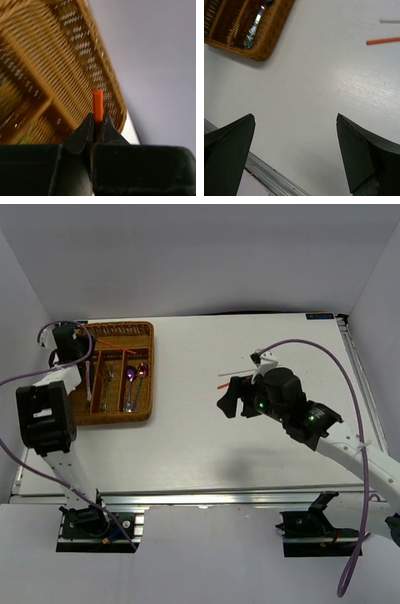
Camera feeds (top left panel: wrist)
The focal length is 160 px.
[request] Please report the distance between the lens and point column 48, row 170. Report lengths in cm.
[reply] 3.8cm
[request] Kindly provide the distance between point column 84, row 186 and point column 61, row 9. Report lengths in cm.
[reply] 23.2cm
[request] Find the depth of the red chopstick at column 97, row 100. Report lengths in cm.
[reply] 11.4cm
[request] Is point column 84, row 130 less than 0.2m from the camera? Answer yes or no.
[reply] yes
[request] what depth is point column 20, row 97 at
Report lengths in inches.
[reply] 8.3in
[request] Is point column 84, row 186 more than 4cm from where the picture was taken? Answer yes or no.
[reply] yes
